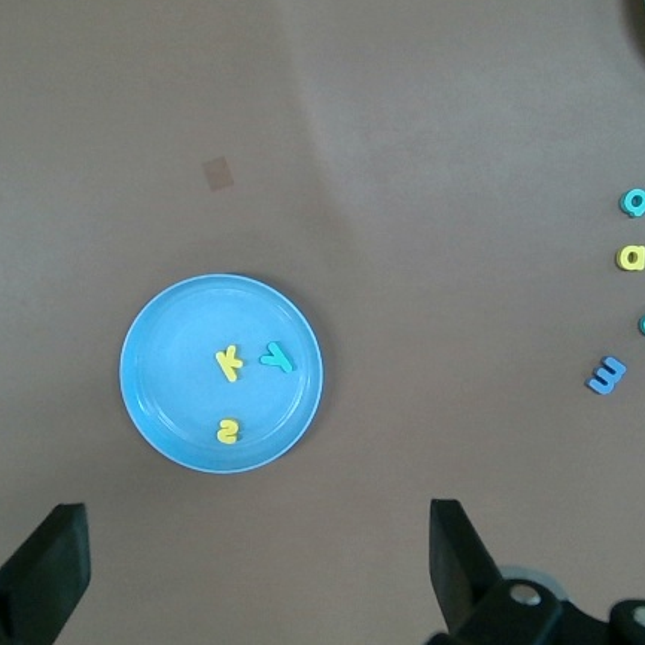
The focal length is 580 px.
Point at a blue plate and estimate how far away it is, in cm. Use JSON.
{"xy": [179, 392], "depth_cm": 58.4}
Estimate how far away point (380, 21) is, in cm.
55.2
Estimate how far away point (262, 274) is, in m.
0.578
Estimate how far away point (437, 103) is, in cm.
55.9
